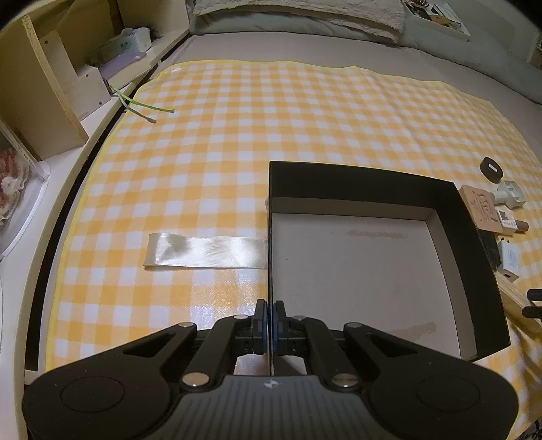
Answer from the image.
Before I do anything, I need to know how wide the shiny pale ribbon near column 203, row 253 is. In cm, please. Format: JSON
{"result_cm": 3.1}
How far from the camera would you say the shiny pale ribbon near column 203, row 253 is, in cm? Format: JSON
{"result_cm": 23.2}
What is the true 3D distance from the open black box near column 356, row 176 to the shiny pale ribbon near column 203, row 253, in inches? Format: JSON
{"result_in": 6.3}
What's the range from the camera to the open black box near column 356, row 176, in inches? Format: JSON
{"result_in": 8.7}
